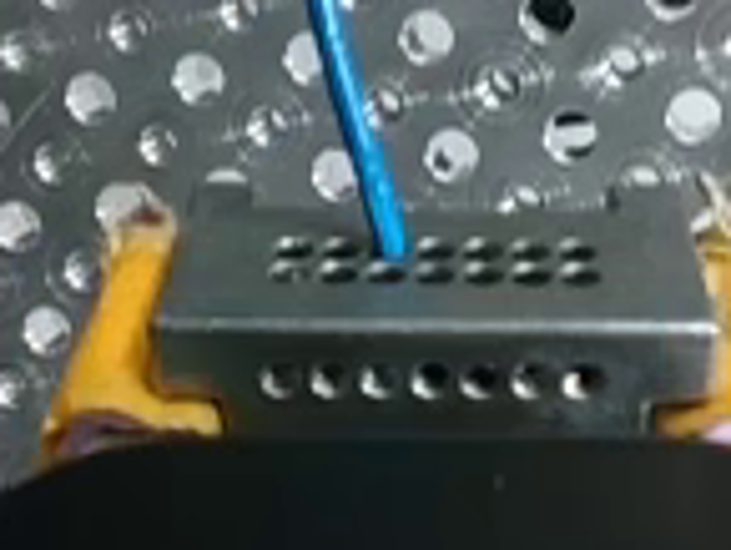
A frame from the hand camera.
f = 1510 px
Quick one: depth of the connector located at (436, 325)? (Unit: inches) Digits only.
4.3

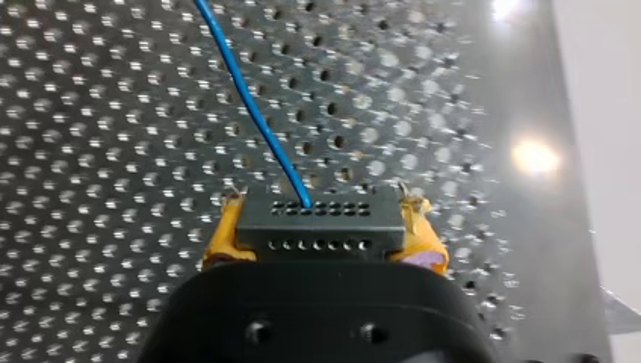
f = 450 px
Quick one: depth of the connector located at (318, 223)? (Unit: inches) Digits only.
4.4

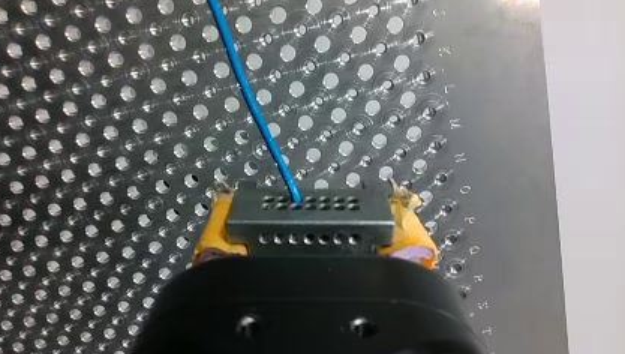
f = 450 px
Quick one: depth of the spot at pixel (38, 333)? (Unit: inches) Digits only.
13.2

